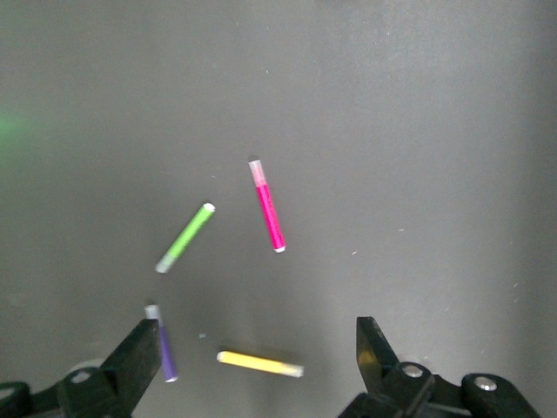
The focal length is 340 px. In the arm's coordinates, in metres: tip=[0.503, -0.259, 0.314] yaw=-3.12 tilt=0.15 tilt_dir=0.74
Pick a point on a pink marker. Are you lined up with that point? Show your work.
Pink marker: pixel (267, 206)
Spot straight below the gripper: (299, 214)
Offset right in the picture ~ -0.045 m
Offset up in the picture ~ 0.012 m
Picture right, in the arm's axes = (cos(yaw), sin(yaw)) = (cos(-3.12), sin(-3.12)) = (-1.000, -0.022)
Picture up, in the arm's axes = (-sin(yaw), cos(yaw)) = (0.022, -1.000)
Move = offset right * picture right + offset up * picture up = -0.045 * (-1.000, -0.022) + 0.012 * (0.022, -1.000) = (0.045, -0.011) m
New position = tip + move = (0.503, -0.259) + (0.045, -0.011) = (0.548, -0.270) m
Length of the move = sqrt(0.045**2 + (-0.011)**2) = 0.046 m
Lined up (within 0.02 m)? 0.046 >= 0.02, so no
